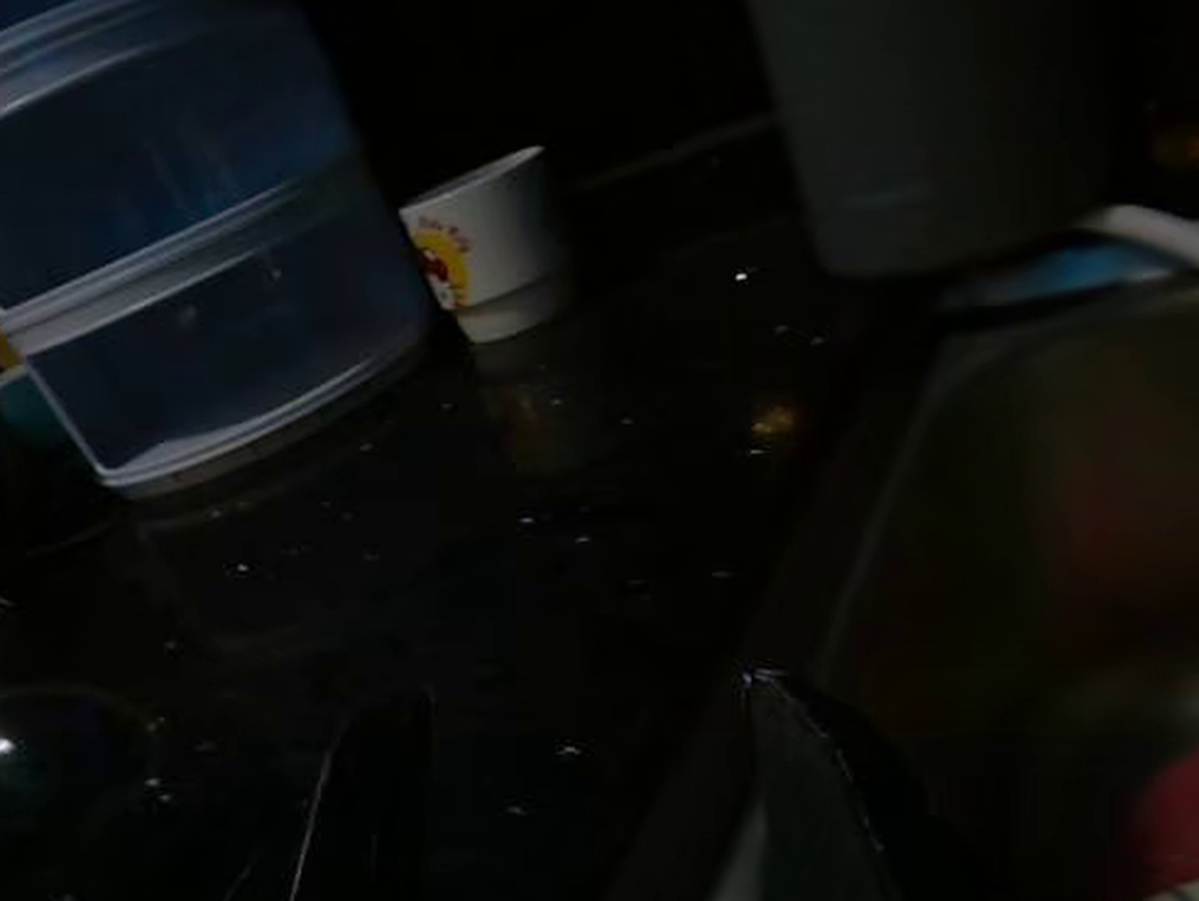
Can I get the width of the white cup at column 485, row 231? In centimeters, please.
7.7 cm
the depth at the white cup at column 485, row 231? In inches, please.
20.5 in
